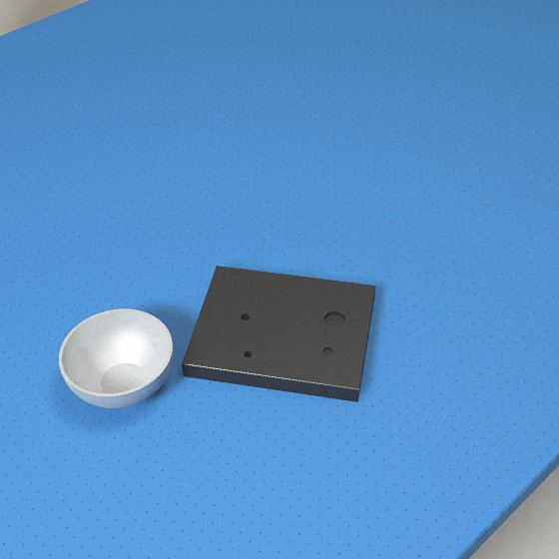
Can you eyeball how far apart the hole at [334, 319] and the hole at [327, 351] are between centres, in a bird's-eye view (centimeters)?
Around 4.3 centimeters.
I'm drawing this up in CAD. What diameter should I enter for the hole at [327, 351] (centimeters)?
Around 1.0 centimeters.
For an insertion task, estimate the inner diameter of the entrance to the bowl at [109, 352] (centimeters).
Around 9.9 centimeters.
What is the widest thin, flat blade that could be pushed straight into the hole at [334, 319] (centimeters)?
Around 2.1 centimeters.
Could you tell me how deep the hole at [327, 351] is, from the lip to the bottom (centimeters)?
Around 0.3 centimeters.
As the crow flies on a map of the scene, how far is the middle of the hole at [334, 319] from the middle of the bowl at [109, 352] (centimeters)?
Around 21.6 centimeters.
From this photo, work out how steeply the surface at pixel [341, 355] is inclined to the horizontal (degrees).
Around 0 deg.
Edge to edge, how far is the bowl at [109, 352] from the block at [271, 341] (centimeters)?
Around 1.2 centimeters.
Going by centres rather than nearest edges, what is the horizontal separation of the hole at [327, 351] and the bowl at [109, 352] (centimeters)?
Around 19.9 centimeters.
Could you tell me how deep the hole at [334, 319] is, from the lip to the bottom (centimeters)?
Around 0.5 centimeters.
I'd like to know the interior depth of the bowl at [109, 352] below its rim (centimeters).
Around 4.6 centimeters.
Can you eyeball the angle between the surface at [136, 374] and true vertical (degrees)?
Around 90 deg.
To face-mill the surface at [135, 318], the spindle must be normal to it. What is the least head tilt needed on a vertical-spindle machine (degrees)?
Around 83 deg.
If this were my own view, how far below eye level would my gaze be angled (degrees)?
Around 46 deg.
